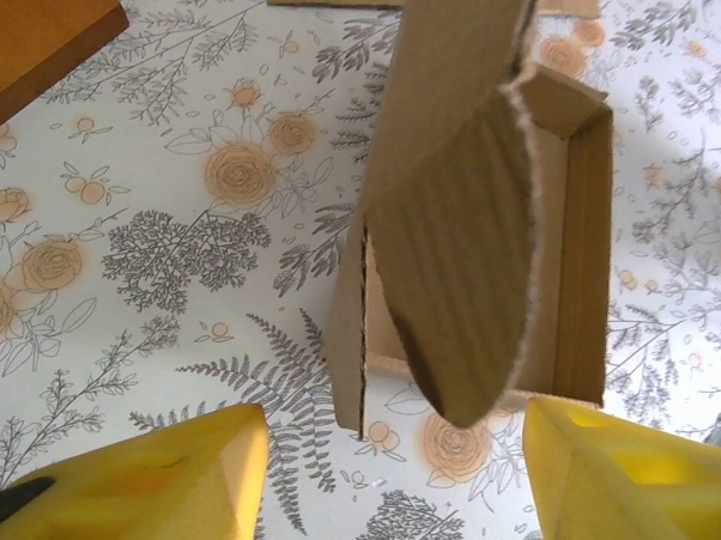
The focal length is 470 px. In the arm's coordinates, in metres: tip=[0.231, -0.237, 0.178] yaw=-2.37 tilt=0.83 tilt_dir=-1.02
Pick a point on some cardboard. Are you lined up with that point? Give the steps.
Cardboard: pixel (60, 18)
Going straight down, the gripper lands at: (323, 425)
Gap right in the picture ≈ -0.156 m
Gap up in the picture ≈ 0.214 m
Picture right, in the arm's axes = (cos(yaw), sin(yaw)) = (cos(-2.37), sin(-2.37)) = (-0.717, -0.697)
Picture up, in the arm's axes = (-sin(yaw), cos(yaw)) = (0.697, -0.717)
Move = gap right × picture right + gap up × picture up = -0.156 × (-0.717, -0.697) + 0.214 × (0.697, -0.717) = (0.261, -0.045) m
Goal = tip + move = (0.231, -0.237) + (0.261, -0.045) = (0.492, -0.282) m
Length of the move = √(0.261² + (-0.045)²) = 0.265 m
Lined up (within 0.02 m)? 0.265 ≥ 0.02, so no
